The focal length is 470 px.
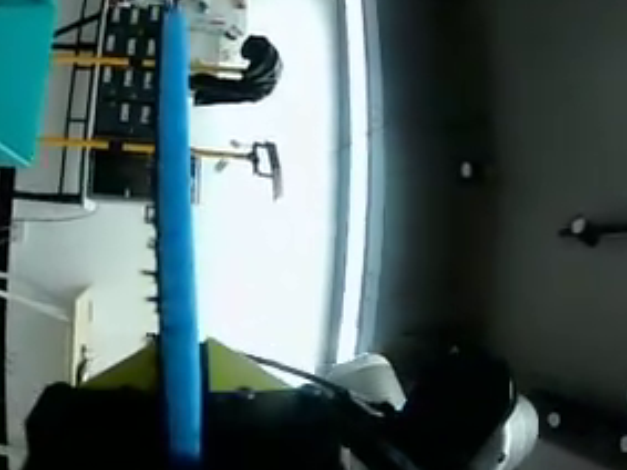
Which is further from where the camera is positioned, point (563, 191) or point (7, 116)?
point (563, 191)

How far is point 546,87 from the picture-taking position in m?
2.62

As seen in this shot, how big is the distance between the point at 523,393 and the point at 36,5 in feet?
10.33

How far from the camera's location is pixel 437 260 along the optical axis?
3.50m

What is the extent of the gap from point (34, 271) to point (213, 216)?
1309 mm

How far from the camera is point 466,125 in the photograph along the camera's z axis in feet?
11.09

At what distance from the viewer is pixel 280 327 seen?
11.011 ft

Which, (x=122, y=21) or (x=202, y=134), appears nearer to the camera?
(x=122, y=21)

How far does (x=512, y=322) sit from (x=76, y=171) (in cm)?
308.6

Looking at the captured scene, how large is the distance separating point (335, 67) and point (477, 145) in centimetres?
128.3

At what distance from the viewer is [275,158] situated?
2.50 metres

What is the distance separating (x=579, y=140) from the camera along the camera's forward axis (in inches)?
94.85

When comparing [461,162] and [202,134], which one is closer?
[202,134]

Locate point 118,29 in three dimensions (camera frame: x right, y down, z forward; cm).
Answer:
(-116.8, -127.0, 249.5)

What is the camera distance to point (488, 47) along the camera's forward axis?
3.06 meters

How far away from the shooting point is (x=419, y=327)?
3.47m

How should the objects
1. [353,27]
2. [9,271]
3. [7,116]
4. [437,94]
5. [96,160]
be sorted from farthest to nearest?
[437,94] > [353,27] > [9,271] > [96,160] > [7,116]

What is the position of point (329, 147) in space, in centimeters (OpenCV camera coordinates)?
(12.7, -65.8, 352.0)

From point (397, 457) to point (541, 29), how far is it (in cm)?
305.9

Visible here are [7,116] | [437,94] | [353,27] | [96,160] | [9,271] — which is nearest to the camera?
[7,116]

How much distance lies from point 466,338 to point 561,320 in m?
0.92

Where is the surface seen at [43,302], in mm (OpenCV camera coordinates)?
(-1784, 512, 2755)

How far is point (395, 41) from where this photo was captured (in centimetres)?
339.5
